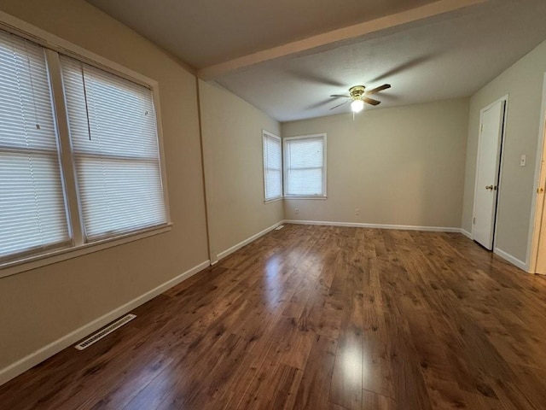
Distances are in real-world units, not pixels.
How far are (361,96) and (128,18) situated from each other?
10.0 feet

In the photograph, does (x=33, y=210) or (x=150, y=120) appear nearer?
(x=33, y=210)

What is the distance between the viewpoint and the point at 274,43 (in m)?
2.28

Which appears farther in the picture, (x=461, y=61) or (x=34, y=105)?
(x=461, y=61)

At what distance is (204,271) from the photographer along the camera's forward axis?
2908 mm

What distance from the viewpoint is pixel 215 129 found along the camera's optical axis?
3189 mm

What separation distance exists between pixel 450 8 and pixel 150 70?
2694 millimetres

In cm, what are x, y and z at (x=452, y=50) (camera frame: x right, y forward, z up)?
(204, 246, 175)

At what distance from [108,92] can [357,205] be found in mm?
4732

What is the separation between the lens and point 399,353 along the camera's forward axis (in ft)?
4.80

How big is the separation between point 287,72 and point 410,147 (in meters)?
3.15

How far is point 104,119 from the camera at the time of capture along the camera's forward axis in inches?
72.0

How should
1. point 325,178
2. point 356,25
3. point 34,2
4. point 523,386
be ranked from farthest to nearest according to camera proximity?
1. point 325,178
2. point 356,25
3. point 34,2
4. point 523,386

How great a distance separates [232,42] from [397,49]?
1793mm

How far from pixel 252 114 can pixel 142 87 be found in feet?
7.57

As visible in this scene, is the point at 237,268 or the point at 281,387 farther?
the point at 237,268

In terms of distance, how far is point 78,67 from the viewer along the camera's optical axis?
167 centimetres

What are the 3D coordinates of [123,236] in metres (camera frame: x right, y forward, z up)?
(-1.35, 1.97, -0.28)

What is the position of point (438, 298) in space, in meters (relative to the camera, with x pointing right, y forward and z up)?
(1.60, 2.10, -0.90)

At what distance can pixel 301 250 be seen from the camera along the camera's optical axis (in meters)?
3.62

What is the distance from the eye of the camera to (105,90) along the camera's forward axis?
1.84m

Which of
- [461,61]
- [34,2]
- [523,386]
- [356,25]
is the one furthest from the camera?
[461,61]

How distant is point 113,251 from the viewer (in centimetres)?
191
